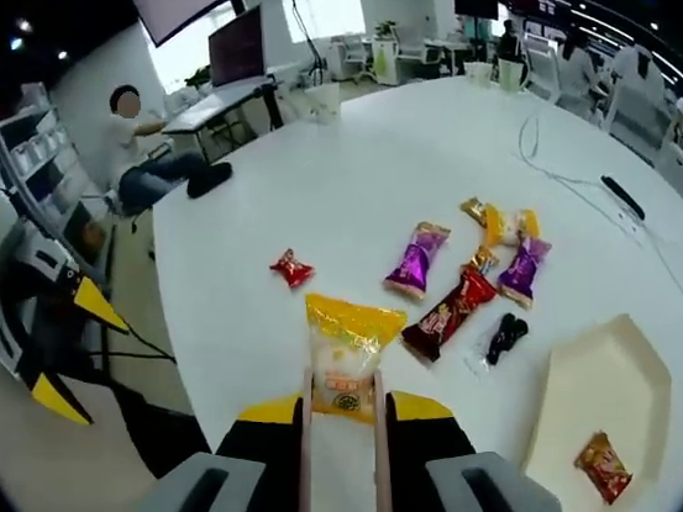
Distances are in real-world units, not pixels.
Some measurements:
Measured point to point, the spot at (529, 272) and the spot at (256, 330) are 10.6 inches apart.
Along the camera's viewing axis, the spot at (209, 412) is 7.2 inches out.
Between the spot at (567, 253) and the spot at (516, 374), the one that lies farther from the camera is the spot at (567, 253).
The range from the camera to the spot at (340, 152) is 16.7 inches.
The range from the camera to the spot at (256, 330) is 9.2 inches.
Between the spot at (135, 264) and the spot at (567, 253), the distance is 91.5 inches.
